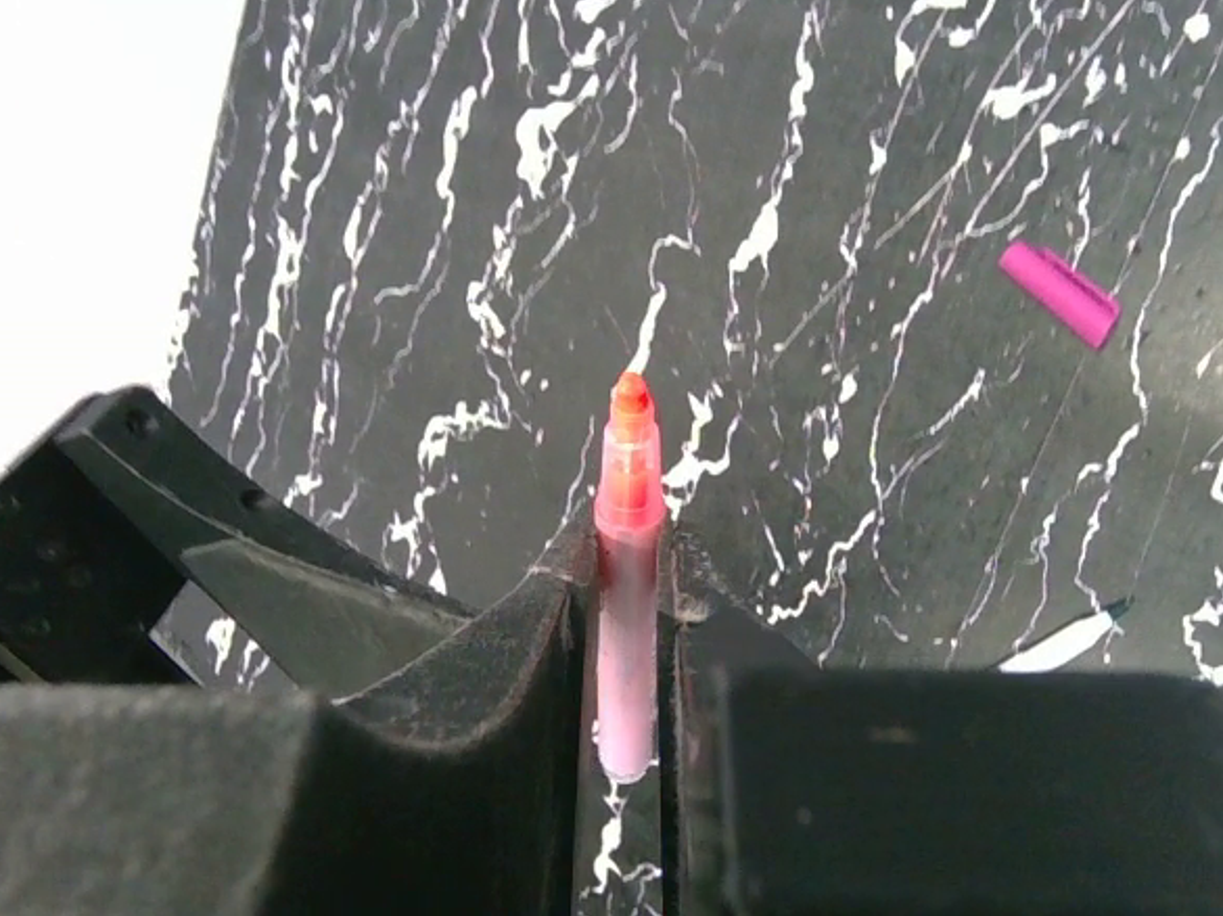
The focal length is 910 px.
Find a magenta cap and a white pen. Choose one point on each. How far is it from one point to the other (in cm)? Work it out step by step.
Magenta cap: at (1060, 287), depth ≈ 28.1 cm
White pen: at (1077, 636), depth ≈ 28.3 cm
Gap across the image ≈ 10.9 cm
Depth gap = 28.3 − 28.1 = 0.2 cm
Straight-line distance = √(gap across the image² + depth gap²) = √(10.9² + 0.2²) = 10.9 cm
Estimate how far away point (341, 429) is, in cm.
48.2
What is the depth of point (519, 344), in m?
0.415
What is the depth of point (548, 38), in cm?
40.6
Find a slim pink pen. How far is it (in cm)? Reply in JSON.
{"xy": [628, 496], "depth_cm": 13.2}
